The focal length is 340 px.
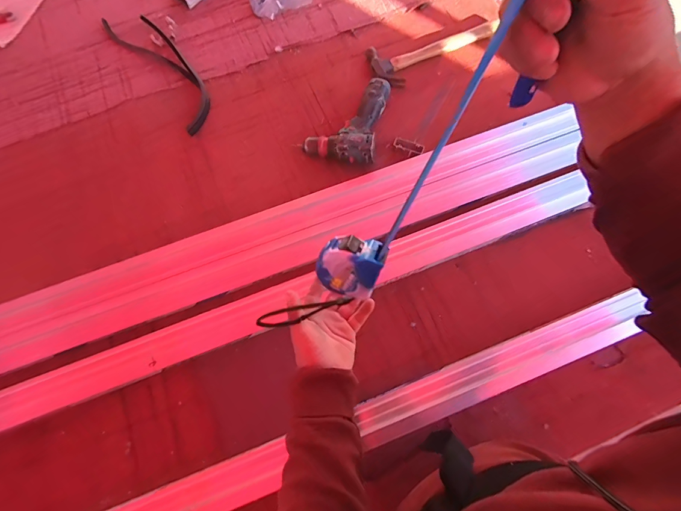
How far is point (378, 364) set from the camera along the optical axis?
2.056ft

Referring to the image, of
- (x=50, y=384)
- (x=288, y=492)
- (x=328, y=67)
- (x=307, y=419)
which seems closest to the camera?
(x=288, y=492)

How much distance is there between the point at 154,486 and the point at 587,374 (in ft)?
2.591

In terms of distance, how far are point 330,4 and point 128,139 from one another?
2.037 ft

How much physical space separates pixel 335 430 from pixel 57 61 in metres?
1.097

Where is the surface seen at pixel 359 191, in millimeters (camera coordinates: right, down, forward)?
(41, -136, 730)

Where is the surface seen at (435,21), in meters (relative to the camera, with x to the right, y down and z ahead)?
(0.245, -0.604, 0.889)

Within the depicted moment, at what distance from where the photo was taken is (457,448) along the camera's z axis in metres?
0.383

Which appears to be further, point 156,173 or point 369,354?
point 156,173

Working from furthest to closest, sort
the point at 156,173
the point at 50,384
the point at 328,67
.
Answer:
the point at 328,67, the point at 156,173, the point at 50,384

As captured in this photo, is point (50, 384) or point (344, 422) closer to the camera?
point (344, 422)

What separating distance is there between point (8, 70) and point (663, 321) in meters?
1.349

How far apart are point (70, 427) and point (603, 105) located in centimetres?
89.3

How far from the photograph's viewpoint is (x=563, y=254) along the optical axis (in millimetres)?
682

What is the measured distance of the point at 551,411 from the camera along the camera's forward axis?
606 millimetres

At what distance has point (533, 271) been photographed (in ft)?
2.252

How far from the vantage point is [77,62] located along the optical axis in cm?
86.6

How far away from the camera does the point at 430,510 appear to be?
1.149ft

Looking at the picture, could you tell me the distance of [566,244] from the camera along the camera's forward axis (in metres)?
0.683

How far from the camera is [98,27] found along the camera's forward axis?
35.18 inches

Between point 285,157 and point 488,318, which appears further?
point 285,157

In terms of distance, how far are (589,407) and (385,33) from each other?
935mm

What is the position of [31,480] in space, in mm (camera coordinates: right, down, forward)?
(-568, 412, 625)
